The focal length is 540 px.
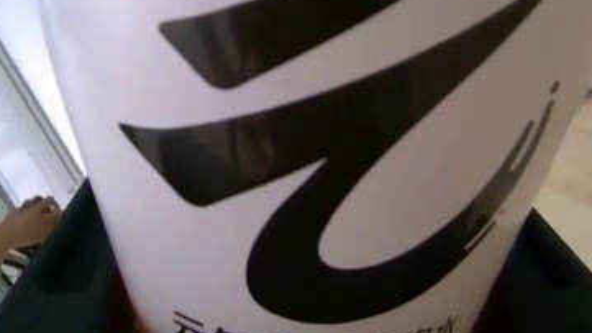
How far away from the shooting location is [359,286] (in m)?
0.068

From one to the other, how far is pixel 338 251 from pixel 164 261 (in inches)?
0.88

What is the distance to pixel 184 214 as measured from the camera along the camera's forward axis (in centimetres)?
6.3

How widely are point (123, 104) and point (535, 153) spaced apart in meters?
0.047

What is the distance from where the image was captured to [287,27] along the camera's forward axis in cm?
5.0

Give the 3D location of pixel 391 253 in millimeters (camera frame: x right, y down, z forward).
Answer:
(11, 10, 66)

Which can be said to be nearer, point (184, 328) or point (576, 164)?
point (184, 328)

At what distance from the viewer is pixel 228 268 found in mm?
67

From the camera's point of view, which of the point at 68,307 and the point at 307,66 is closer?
the point at 307,66

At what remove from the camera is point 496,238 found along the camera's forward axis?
72 mm

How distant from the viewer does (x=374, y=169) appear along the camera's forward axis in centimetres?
5.9

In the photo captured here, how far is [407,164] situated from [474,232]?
0.016m

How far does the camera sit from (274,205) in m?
0.061

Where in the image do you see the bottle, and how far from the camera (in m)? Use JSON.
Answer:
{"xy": [333, 102], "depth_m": 0.054}

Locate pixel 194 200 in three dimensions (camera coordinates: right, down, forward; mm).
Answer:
(-12, 4, 62)

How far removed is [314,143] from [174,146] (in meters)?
0.015

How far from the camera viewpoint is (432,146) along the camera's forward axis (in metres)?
0.059
